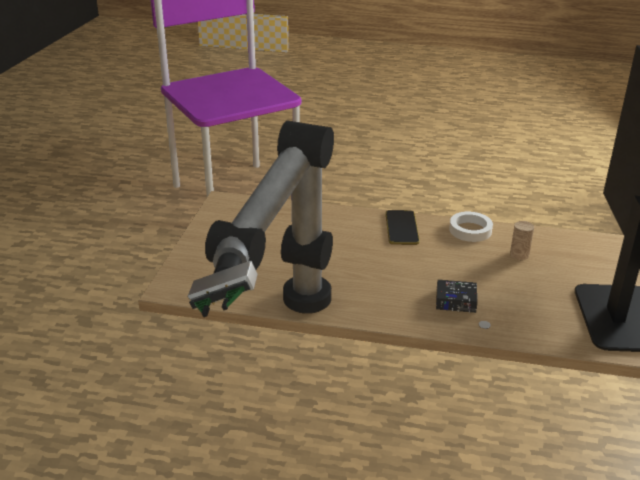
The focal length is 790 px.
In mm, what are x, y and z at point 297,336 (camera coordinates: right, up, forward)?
(-73, -311, 2558)

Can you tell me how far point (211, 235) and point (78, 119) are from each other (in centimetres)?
280.8

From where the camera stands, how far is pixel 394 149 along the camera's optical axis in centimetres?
371.7

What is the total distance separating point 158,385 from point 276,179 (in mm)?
1123

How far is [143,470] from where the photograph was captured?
6.854 ft

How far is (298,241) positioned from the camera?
5.280ft

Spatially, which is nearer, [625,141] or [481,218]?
[625,141]

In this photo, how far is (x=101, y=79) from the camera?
4.448m

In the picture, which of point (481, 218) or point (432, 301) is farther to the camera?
point (481, 218)

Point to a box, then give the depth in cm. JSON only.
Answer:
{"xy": [456, 296], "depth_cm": 168.4}

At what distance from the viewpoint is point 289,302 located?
5.506 feet

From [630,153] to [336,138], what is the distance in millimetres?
2254

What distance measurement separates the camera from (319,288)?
1684 millimetres

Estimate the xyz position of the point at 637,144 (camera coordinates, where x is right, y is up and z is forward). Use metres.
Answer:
(0.647, 0.195, 1.615)

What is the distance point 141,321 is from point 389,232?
1.058m

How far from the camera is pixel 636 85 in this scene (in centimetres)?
163.4

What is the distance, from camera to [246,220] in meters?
1.445
